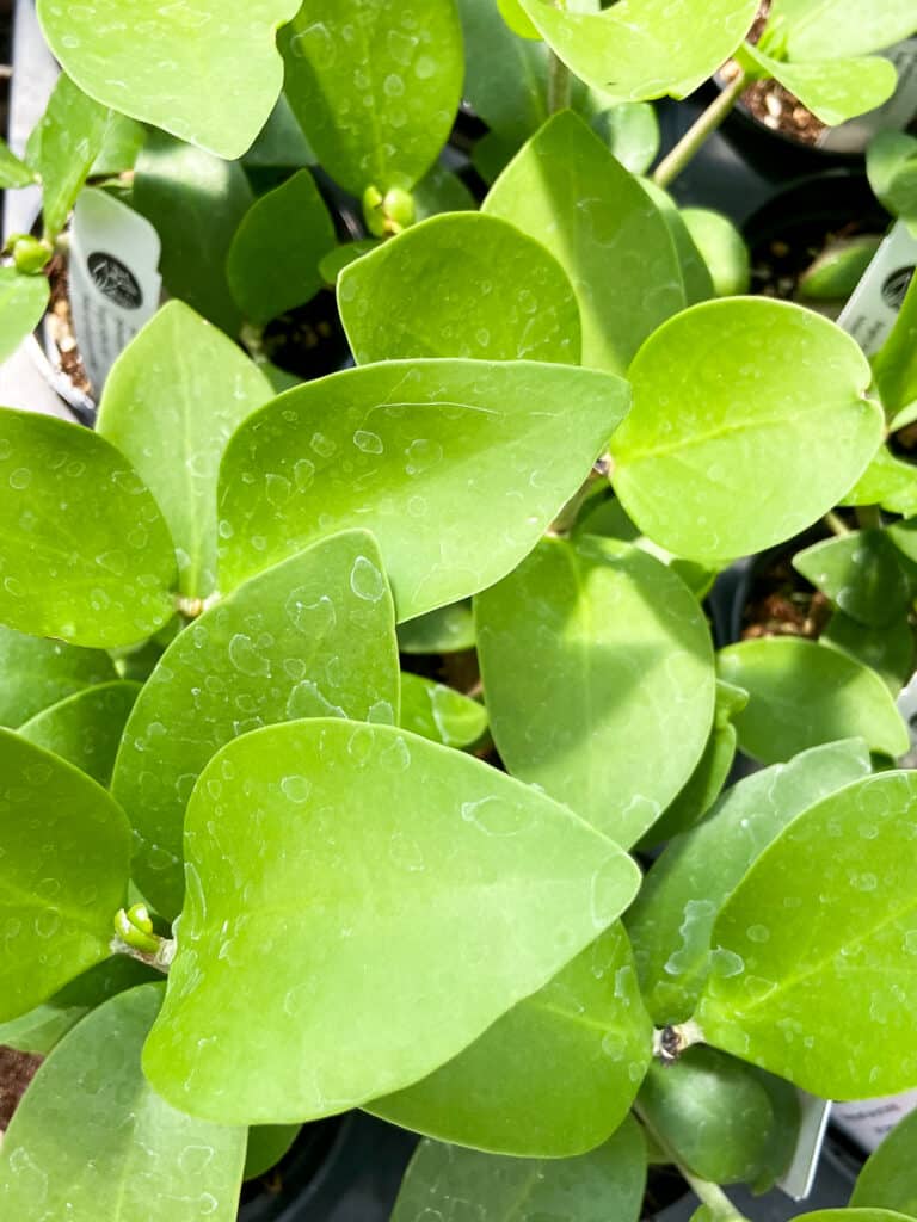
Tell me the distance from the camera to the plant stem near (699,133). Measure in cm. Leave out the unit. 45.1
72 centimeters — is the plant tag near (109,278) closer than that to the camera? Yep.
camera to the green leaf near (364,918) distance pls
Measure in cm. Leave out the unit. 27.8
